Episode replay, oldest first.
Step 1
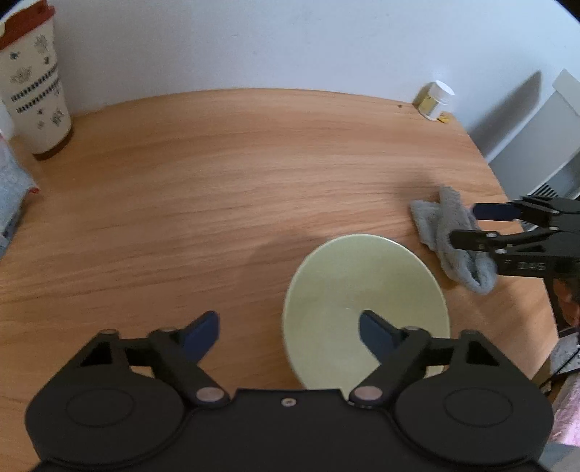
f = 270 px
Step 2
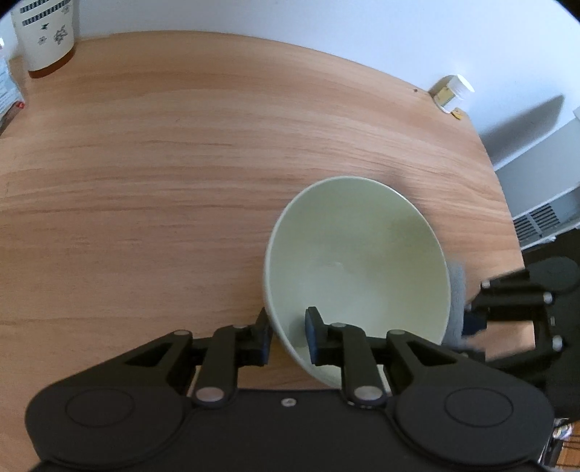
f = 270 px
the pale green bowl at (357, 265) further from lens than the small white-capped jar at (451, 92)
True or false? False.
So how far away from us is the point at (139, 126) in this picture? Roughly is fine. Around 180 mm.
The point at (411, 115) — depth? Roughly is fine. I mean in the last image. Around 316 mm.
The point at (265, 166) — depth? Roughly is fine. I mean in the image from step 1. Around 259 mm.
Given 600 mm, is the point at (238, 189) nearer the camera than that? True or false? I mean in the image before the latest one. True.
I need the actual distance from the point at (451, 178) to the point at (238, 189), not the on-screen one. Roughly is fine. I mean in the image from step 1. Around 285 mm.
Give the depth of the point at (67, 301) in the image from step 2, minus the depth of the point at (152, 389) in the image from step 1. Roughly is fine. 73 mm.
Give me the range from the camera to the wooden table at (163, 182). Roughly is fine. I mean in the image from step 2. Around 176 mm.
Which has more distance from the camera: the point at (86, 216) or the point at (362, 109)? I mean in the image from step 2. The point at (362, 109).
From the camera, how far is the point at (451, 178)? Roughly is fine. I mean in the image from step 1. Around 318 mm.
